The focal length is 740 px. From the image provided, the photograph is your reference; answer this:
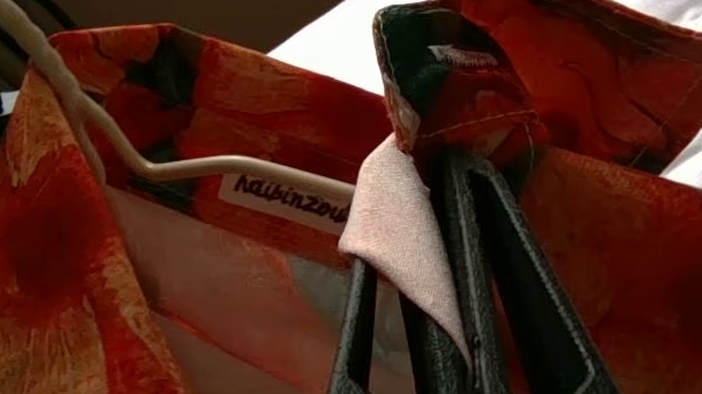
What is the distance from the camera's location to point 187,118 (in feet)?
0.72

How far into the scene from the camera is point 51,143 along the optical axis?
17.1 centimetres

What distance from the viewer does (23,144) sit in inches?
7.00

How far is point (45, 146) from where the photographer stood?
0.566 feet

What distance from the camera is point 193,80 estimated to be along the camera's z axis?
218 millimetres

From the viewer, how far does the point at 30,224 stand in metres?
0.17

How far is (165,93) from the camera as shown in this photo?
0.22 metres

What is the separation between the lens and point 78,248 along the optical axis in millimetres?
162

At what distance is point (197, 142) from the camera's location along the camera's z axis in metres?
0.22

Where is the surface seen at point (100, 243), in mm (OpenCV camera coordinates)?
(-53, 10, 160)
